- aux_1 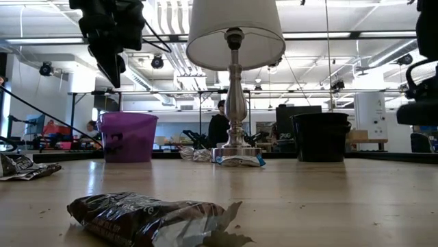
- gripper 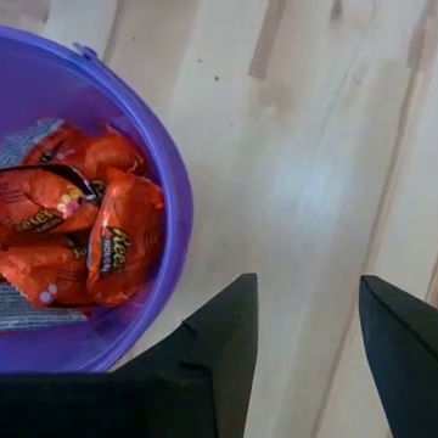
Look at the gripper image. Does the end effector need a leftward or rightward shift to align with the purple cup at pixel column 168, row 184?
Left.
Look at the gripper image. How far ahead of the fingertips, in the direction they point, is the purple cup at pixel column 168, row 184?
2.1 inches.
